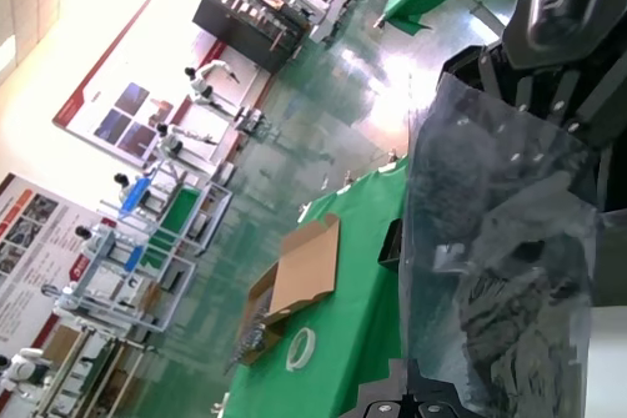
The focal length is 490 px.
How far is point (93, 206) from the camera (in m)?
6.784
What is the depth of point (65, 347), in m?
5.684
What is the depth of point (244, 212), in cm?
584.2
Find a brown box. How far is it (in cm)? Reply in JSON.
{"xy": [301, 278], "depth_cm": 116.9}
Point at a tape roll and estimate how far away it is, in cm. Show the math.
Pixel: (295, 361)
Edge pixels: (290, 370), (310, 331)
Size in pixels = sqrt((310 - 290)^2 + (370 - 331)^2) = 44 px
True size ≈ 9.2 cm
Depth = focal length * true size / size in pixels = 490 * 9.2 / 44 = 102.5 cm
